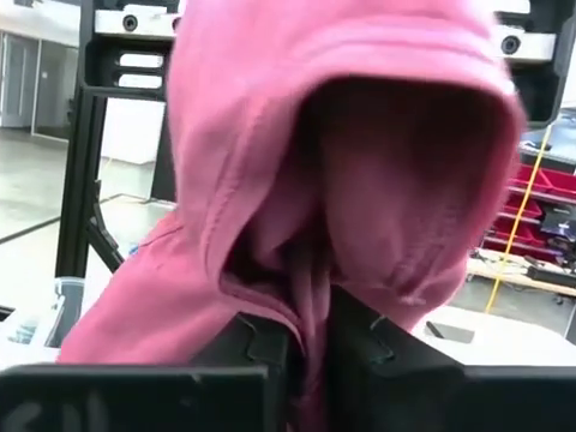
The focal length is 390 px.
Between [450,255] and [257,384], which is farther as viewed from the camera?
[450,255]

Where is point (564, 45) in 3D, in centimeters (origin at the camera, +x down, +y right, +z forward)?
(-6.1, 9.9, 14.8)

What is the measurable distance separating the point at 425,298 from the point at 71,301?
0.602m

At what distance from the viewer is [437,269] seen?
0.093 meters

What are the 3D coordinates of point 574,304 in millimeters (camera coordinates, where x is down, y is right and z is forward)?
(612, 1973, 2854)

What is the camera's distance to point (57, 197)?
4506 mm

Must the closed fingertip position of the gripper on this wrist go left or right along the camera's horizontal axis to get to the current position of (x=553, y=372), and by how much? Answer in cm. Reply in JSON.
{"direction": "right", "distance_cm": 2.3}

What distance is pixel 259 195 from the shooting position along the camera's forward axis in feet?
0.250

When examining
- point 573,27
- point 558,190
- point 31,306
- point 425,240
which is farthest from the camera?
point 558,190

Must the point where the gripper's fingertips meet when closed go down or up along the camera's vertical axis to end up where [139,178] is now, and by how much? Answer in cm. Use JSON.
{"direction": "up", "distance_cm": 49.6}

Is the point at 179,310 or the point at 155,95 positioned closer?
the point at 179,310

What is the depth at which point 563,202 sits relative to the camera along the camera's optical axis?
4563mm

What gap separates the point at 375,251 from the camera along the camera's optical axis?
0.089 metres

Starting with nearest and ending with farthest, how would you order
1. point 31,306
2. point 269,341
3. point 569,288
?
1. point 269,341
2. point 31,306
3. point 569,288

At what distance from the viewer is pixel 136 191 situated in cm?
472.3

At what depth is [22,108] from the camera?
4863 mm

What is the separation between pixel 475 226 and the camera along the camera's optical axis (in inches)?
3.55

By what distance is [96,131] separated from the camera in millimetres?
535

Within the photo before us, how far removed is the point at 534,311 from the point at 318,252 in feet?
13.431

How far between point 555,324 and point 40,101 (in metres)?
6.282

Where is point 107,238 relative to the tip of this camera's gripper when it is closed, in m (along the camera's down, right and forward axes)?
(0.016, -0.283, 0.472)

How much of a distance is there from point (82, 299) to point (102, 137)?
0.820 feet

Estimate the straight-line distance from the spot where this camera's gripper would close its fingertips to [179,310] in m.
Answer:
0.032

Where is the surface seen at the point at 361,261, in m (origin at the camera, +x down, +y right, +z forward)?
(0.010, 0.016, 0.089)

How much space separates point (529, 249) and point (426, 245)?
402.1 centimetres

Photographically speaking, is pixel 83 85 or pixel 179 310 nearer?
pixel 179 310

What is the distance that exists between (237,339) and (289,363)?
12mm
